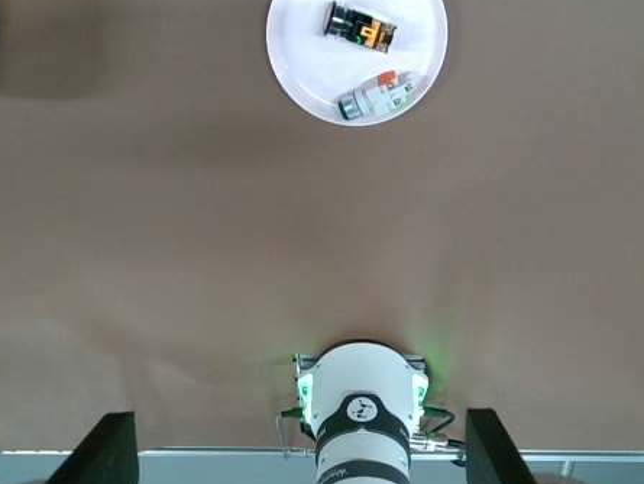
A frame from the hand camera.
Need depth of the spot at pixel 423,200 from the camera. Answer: 66.8 cm.
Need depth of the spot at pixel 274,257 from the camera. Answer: 72.2 cm.
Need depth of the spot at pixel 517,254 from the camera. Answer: 69.9 cm.
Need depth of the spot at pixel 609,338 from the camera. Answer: 75.9 cm.
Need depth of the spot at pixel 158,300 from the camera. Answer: 77.1 cm.
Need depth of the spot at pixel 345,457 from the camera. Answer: 65.2 cm.
